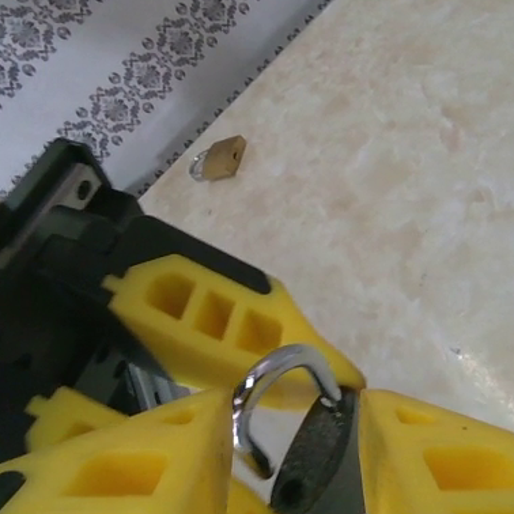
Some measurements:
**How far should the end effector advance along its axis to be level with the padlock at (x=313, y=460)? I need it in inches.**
0.6 in

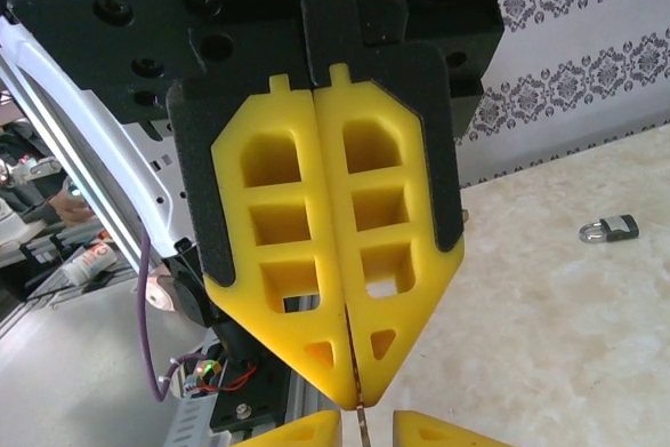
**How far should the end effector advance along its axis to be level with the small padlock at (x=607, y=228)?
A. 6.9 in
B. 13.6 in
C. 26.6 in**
B.

